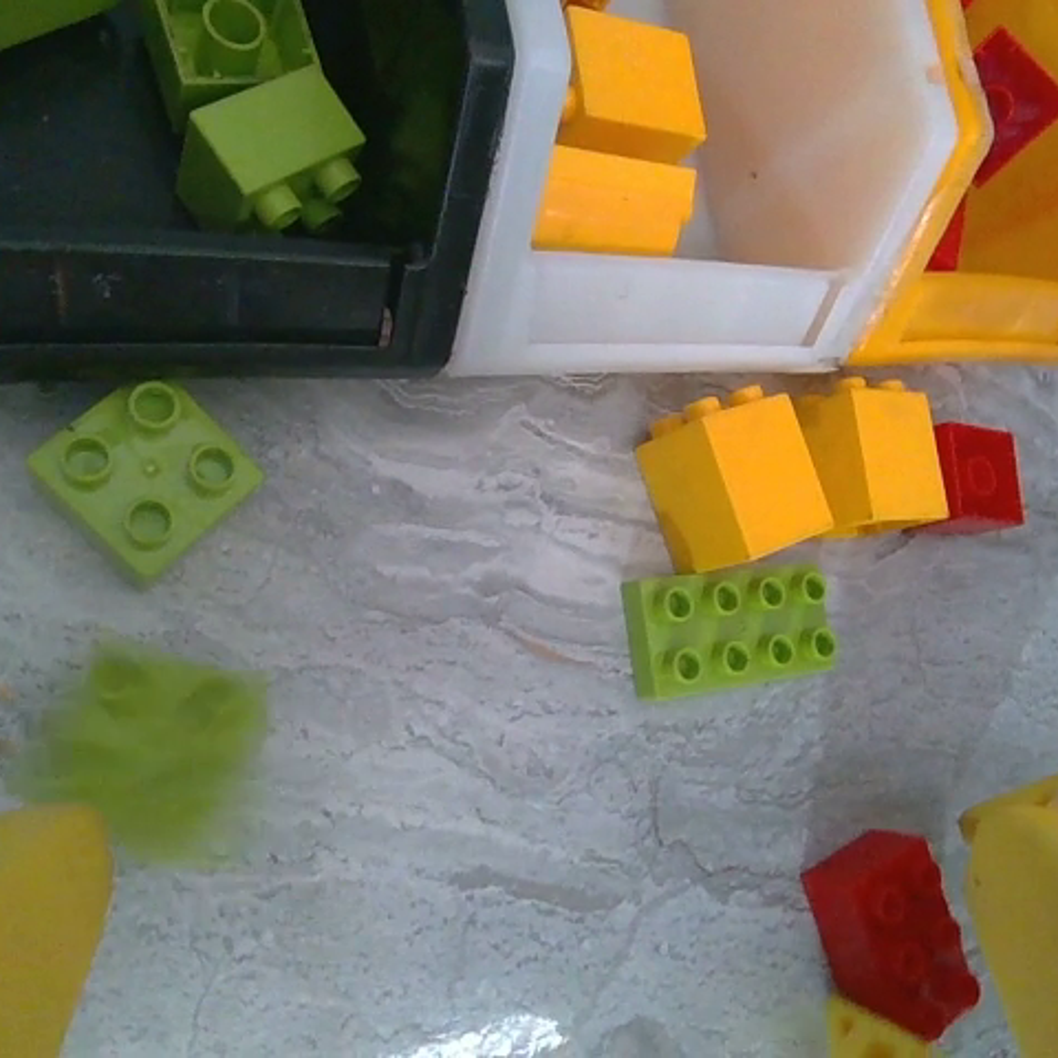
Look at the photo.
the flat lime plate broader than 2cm yes
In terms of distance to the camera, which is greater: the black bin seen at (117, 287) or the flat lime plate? the flat lime plate
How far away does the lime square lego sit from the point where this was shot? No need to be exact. 17cm
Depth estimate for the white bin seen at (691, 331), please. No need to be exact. 21cm
